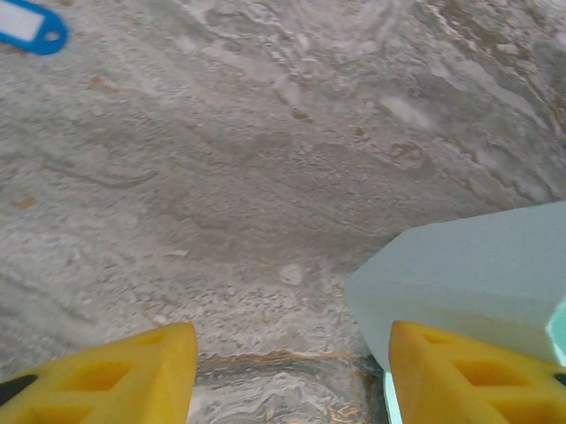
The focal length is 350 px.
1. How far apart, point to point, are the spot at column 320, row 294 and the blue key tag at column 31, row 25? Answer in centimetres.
18.3 centimetres
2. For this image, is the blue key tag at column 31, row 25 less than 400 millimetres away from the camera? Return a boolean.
true
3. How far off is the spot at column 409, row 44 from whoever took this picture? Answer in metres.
0.209 metres
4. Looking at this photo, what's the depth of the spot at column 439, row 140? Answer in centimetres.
20.1 centimetres
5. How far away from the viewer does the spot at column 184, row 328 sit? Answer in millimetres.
85 millimetres
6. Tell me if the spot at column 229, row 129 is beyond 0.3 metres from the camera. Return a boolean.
false
